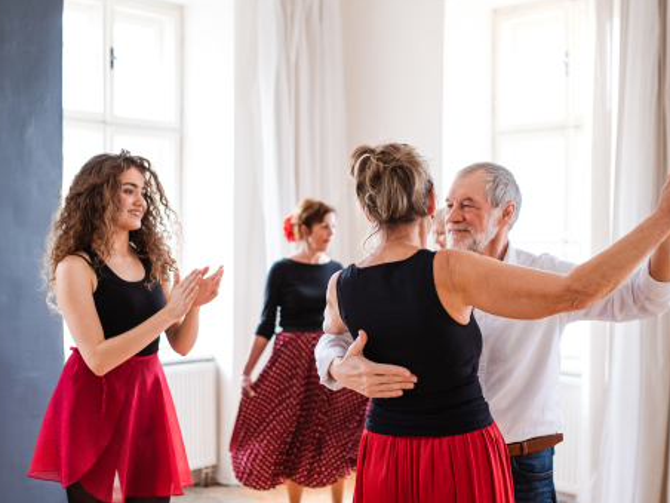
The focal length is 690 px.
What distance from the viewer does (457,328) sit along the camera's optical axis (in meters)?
1.47

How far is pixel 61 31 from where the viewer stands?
12.1 ft

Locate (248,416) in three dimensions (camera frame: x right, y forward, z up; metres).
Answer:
(-0.44, 3.48, -0.84)

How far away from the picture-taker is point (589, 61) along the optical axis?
11.9 feet

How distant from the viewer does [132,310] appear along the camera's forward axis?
220cm

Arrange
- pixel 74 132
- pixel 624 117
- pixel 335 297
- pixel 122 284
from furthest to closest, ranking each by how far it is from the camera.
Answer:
pixel 74 132
pixel 624 117
pixel 122 284
pixel 335 297

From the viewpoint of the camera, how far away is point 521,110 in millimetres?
4635

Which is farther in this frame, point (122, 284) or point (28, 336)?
point (28, 336)

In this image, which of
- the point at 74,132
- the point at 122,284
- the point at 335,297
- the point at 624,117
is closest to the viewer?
the point at 335,297

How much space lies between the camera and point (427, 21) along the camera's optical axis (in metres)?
4.56

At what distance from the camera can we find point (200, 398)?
446 cm

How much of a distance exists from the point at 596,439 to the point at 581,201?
1518mm

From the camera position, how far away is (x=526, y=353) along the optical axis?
186 centimetres

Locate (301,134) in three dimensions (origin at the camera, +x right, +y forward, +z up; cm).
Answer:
(-22, 464, 79)

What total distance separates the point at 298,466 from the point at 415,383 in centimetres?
208

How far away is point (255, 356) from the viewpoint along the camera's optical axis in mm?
3532

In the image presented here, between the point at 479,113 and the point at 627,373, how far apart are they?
6.84 feet

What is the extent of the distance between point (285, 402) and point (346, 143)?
2245 mm

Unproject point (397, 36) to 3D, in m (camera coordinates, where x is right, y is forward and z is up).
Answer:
(0.43, 4.75, 1.47)

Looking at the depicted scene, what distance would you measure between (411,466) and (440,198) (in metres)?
3.19

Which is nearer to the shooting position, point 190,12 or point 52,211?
point 52,211

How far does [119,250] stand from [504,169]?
1.28 meters

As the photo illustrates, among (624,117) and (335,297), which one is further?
(624,117)
